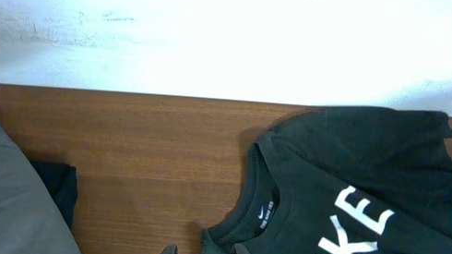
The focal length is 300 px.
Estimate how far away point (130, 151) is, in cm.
47.5
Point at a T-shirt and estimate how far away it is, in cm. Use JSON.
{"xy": [368, 230], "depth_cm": 46.3}
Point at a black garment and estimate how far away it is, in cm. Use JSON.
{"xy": [56, 175], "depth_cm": 40.8}
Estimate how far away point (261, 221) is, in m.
0.456
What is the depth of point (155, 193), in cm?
45.8
